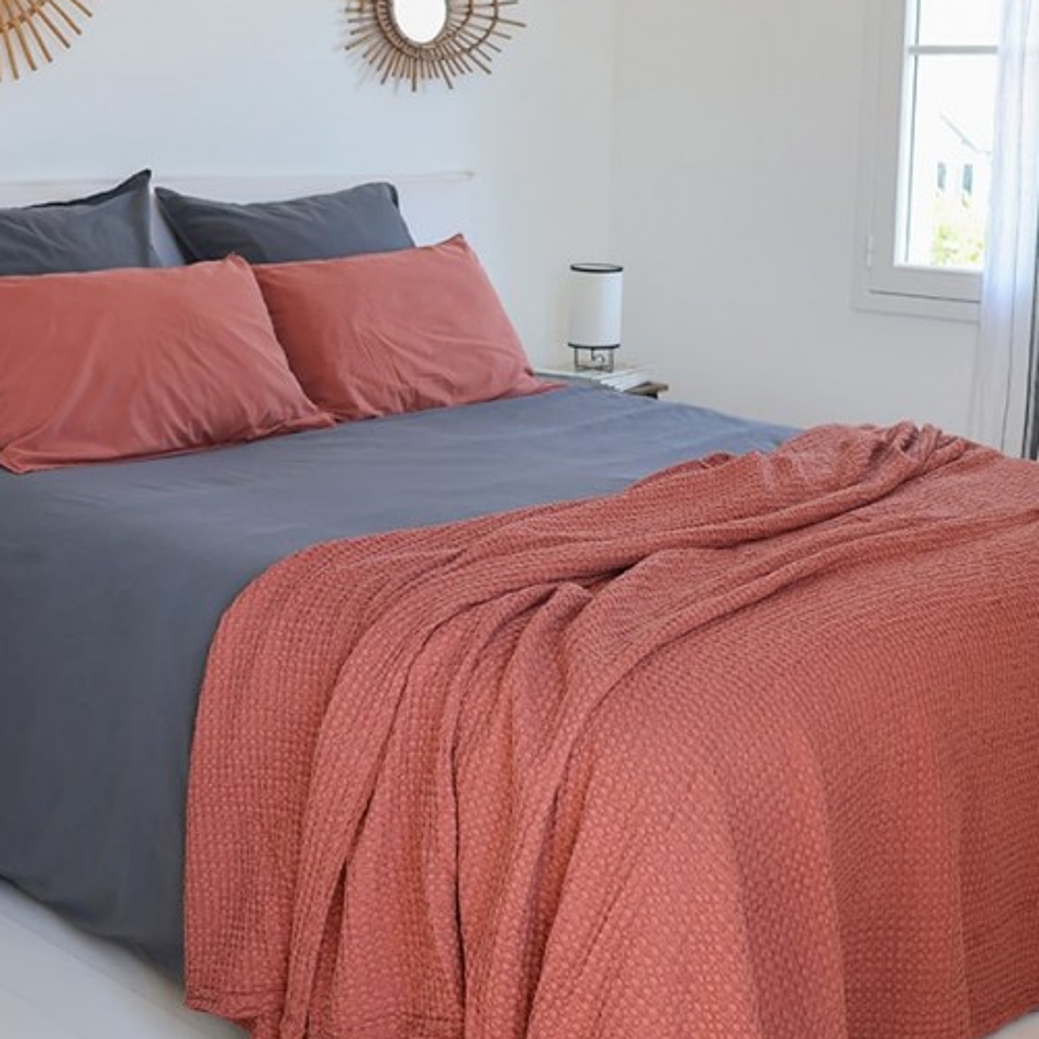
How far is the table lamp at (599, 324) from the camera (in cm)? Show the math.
Opposite edges: (597, 263), (593, 372)
True size: about 28.6 cm
Size in the image = sqrt((597 - 593)^2 + (372 - 263)^2) = 109 px
Focal length: about 1840 px
Depth = focal length * true size / size in the image = 1840 * 28.6 / 109 = 482.8 cm
